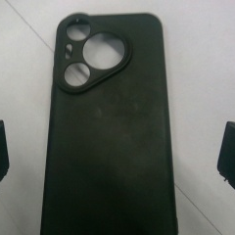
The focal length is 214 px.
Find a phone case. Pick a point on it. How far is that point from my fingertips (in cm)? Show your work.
Where the fingertips would meet: at (109, 129), depth ≈ 11.2 cm
Phone case: at (111, 132), depth ≈ 13.3 cm
Ahead = object depth - fingertip depth = 13.3 - 11.2 = 2.1 cm
Right of the fingertips ≈ 0.3 cm
Down from the fingertips ≈ 0.3 cm
Distance = sqrt(ahead^2 + right^2 + down^2) = sqrt(2.1^2 + 0.3^2 + 0.3^2) = 2.1 cm
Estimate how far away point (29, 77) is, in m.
0.159
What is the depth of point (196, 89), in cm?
14.6
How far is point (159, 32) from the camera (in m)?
0.153
